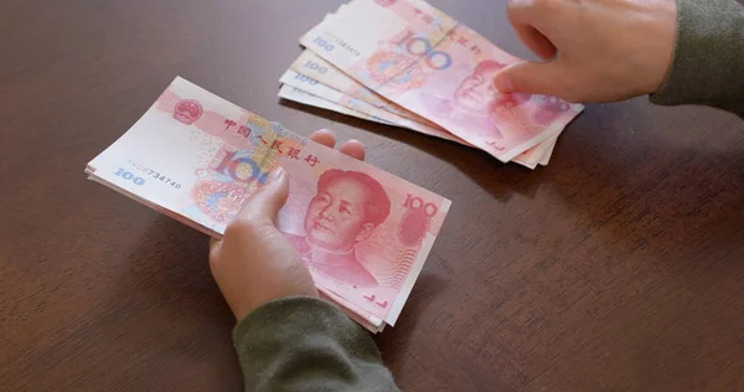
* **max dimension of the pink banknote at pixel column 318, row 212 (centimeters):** 15
